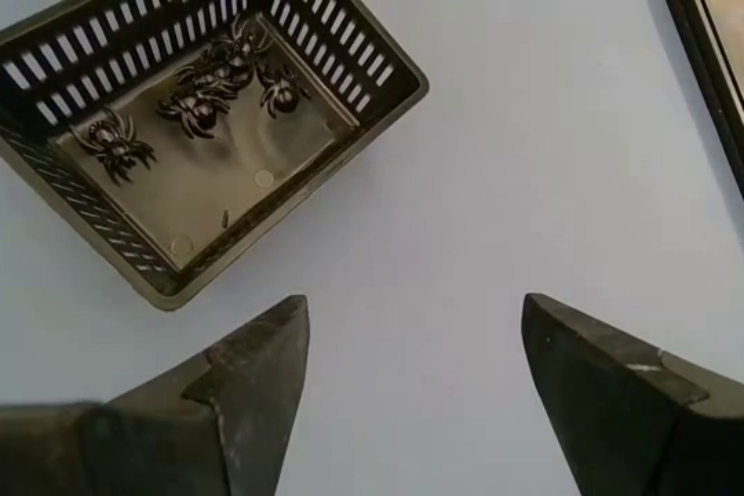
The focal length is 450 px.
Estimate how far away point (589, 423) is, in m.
0.080
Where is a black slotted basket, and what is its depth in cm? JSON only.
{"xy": [28, 81], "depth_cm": 17.3}
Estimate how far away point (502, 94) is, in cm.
29.9
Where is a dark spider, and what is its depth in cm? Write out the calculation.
Position in the image: (110, 143)
Edge pixels: (96, 158), (134, 131)
Size in the image = √((134 - 96)² + (158 - 131)²) = 47 px
Physical size ≈ 2.1 cm
Depth = focal length · physical size / size in the image = 450 · 2.1 / 47 = 20.1 cm
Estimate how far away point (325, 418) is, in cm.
22.2
